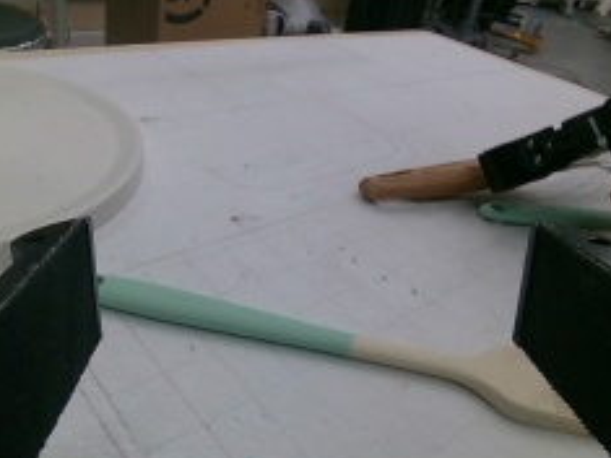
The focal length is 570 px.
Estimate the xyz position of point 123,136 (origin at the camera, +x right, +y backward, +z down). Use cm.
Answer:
(-10.0, -30.2, -5.1)

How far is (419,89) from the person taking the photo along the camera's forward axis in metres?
0.51

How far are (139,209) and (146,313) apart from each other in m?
0.08

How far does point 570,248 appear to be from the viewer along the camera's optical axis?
9.3cm

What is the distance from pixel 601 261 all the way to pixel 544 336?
20 mm

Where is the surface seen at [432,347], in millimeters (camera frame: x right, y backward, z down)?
(49, -226, 46)

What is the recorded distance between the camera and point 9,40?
3.597 feet

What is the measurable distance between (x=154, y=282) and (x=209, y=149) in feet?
0.42

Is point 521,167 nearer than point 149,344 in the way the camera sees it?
No

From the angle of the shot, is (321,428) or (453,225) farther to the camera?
(453,225)

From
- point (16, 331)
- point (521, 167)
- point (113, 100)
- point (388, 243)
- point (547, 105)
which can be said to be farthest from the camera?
point (547, 105)

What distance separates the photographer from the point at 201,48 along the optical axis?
0.49 metres

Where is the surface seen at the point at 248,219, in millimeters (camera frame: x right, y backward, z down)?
(-29, -275, -4)

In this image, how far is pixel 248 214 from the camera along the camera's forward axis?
0.918 ft

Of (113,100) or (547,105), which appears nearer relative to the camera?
(113,100)

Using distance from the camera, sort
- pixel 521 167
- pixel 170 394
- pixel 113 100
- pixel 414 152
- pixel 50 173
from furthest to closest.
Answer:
1. pixel 414 152
2. pixel 113 100
3. pixel 521 167
4. pixel 50 173
5. pixel 170 394

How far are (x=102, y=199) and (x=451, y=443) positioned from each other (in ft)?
0.56

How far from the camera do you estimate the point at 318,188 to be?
317mm

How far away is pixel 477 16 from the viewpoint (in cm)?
366.5

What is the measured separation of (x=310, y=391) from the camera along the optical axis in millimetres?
194

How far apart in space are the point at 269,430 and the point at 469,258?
0.500 ft

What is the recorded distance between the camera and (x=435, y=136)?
1.378 ft

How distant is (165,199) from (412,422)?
0.16 m
